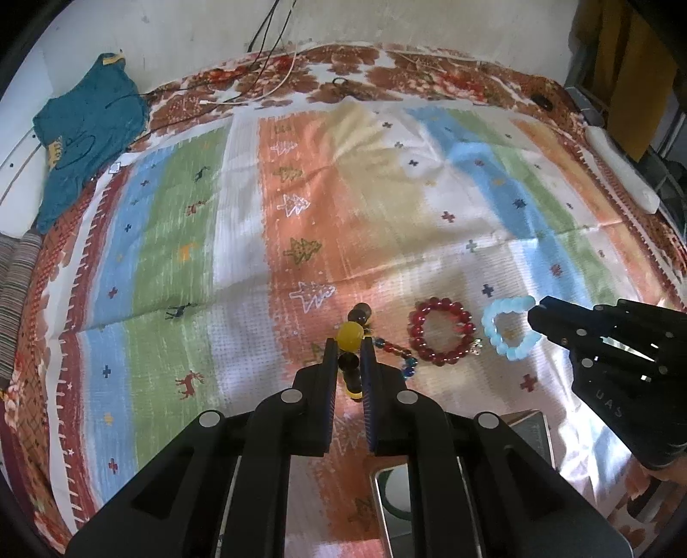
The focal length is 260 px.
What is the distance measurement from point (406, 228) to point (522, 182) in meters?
0.290

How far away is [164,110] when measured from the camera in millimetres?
460

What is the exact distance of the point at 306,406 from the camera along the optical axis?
0.076 metres

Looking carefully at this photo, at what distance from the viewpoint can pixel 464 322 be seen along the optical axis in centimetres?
25.2

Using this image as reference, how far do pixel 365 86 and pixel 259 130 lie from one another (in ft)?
1.038

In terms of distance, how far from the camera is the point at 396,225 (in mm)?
303

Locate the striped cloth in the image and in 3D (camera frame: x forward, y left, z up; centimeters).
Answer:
(241, 258), at (27.7, 12.0, 2.8)

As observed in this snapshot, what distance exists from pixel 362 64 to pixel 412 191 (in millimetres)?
541

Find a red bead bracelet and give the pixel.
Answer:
(442, 333)

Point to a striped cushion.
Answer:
(13, 301)

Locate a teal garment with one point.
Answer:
[86, 142]

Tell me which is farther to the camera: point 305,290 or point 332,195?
point 332,195

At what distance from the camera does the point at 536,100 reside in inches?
23.31

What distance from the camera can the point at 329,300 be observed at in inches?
9.84

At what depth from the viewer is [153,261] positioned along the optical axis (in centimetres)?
26.8

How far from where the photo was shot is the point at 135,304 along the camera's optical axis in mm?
238

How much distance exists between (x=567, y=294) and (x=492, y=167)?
0.833ft

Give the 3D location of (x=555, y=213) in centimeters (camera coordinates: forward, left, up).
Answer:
(34.8, -36.5, 12.3)

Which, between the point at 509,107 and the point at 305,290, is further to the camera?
the point at 509,107

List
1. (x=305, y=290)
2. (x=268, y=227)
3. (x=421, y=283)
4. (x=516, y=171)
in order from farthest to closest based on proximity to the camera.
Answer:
(x=516, y=171), (x=268, y=227), (x=421, y=283), (x=305, y=290)

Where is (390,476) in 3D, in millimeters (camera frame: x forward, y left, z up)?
(131, -27, -121)
